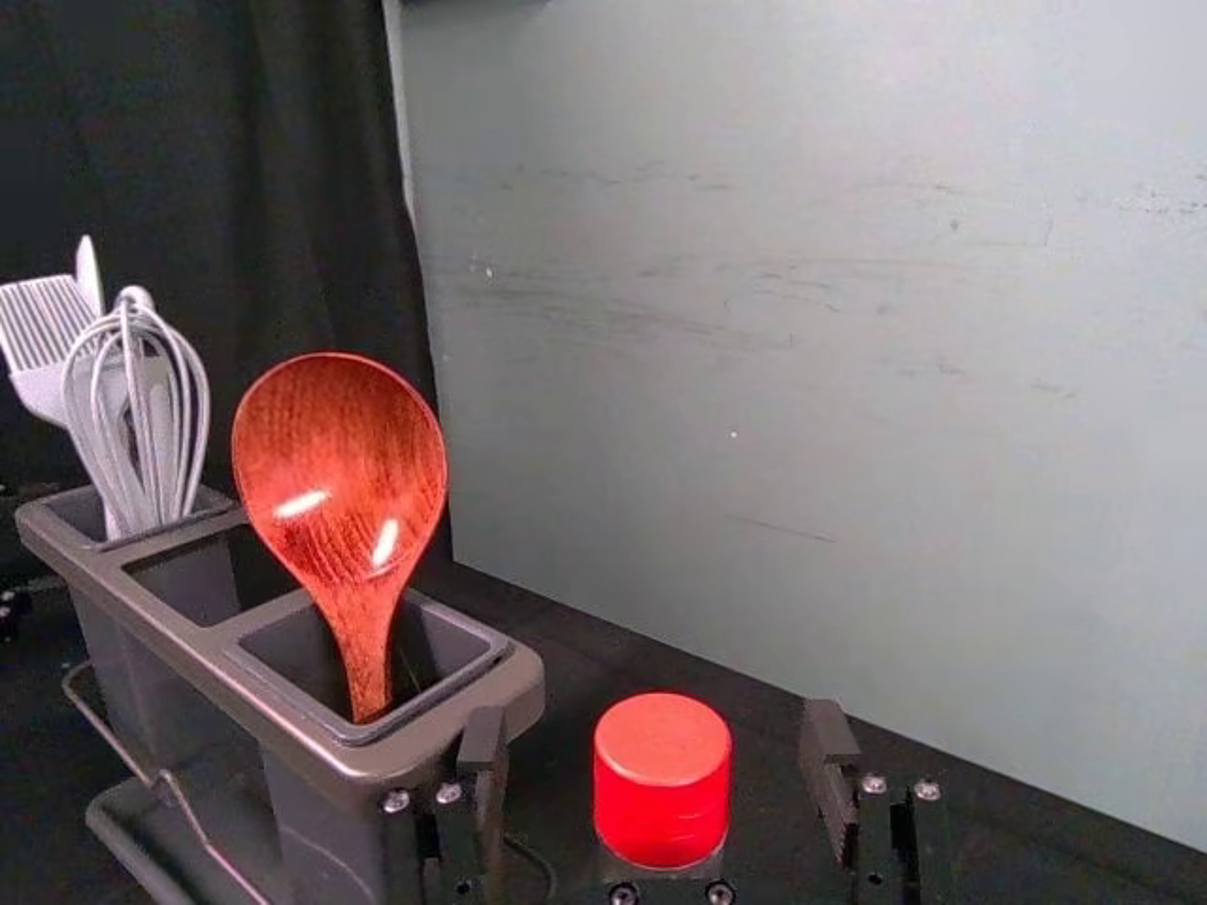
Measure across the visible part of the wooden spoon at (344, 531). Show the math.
Physical size ≈ 5.4 cm
Edge pixels: (283, 564), (448, 477)
Apparent size = √((448 − 283)² + (564 − 477)²) = 187 px
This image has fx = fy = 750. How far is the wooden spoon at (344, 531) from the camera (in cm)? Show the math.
Depth = focal length × physical size / apparent size = 750 × 5.4 / 187 = 21.7 cm
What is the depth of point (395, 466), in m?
0.224
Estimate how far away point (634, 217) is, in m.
0.737
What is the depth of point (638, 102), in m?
0.698
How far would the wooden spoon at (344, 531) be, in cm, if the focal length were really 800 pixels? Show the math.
Depth = focal length × physical size / apparent size = 800 × 5.4 / 187 = 23.1 cm
